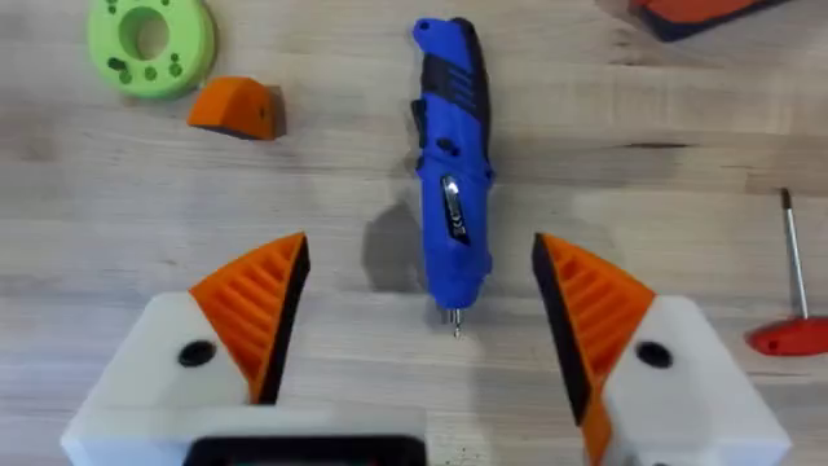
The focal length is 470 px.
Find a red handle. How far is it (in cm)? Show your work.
Location: (795, 337)
Opposite edges: (786, 322), (788, 357)
Size in pixels = sqrt((788 - 786)^2 + (357 - 322)^2) = 35 px
Real size ≈ 2.6 cm
Depth = focal length * real size / size in pixels = 470 * 2.6 / 35 = 34.9 cm
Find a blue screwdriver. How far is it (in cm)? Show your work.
Location: (453, 108)
Opposite edges: (420, 179), (493, 175)
Size in pixels = sqrt((493 - 420)^2 + (179 - 175)^2) = 73 px
Real size ≈ 5.1 cm
Depth = focal length * real size / size in pixels = 470 * 5.1 / 73 = 32.8 cm
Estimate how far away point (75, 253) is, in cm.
37.9
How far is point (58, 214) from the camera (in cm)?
37.6
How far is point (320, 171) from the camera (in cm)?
36.5
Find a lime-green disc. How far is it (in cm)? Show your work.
Location: (157, 78)
Opposite edges: (89, 49), (214, 49)
Size in pixels = 214 - 89 = 125 px
Real size ≈ 8.8 cm
Depth = focal length * real size / size in pixels = 470 * 8.8 / 125 = 33.1 cm
